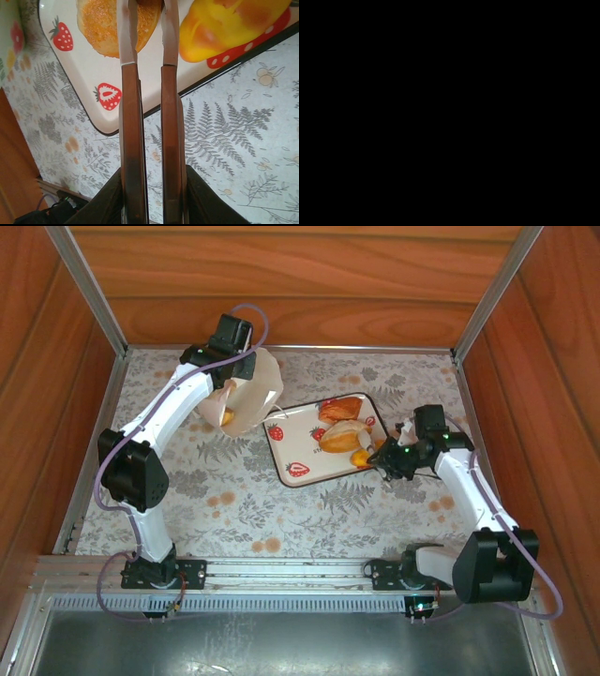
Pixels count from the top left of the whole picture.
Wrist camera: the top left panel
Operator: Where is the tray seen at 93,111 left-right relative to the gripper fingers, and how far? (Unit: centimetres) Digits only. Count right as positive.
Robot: -10.2
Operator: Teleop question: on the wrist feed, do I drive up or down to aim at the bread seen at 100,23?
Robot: up
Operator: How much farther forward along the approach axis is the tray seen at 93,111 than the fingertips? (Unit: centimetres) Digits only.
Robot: 21.6
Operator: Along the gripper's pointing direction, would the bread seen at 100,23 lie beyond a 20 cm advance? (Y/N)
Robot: N
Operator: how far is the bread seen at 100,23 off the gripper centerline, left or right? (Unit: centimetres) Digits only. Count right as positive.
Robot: -3.8
